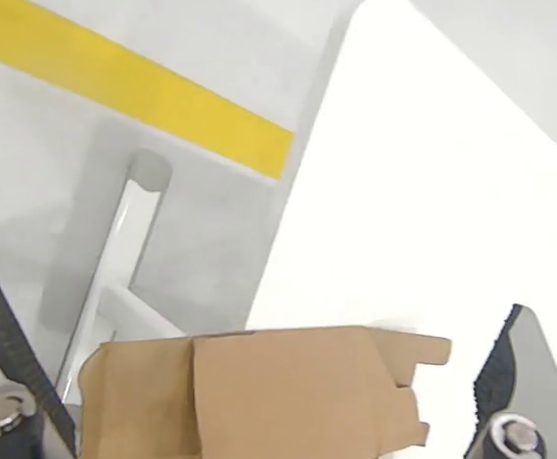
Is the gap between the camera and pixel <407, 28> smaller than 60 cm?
Yes.
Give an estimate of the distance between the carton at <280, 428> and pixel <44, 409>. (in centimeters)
About 16.8 cm.
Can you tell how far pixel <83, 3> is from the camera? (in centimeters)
About 74.3 cm.
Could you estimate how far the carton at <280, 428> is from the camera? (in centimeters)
About 23.6 cm.
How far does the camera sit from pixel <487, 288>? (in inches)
About 13.6 in.
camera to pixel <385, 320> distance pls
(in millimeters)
About 285 mm.
